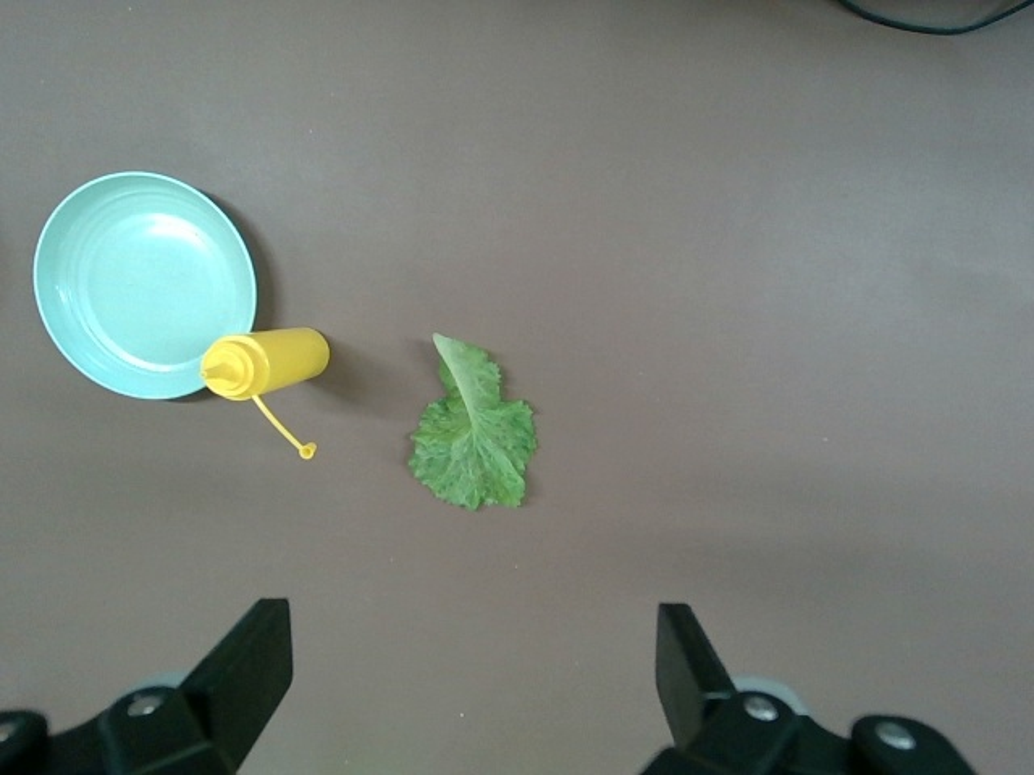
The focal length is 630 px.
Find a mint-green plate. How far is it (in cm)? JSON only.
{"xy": [146, 273], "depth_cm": 56.4}
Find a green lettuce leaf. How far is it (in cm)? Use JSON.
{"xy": [475, 443], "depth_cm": 56.8}
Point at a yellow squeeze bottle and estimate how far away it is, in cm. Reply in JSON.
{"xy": [246, 367], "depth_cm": 43.2}
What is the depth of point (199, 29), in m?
0.539
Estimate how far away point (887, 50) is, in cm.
52.8
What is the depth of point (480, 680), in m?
0.625
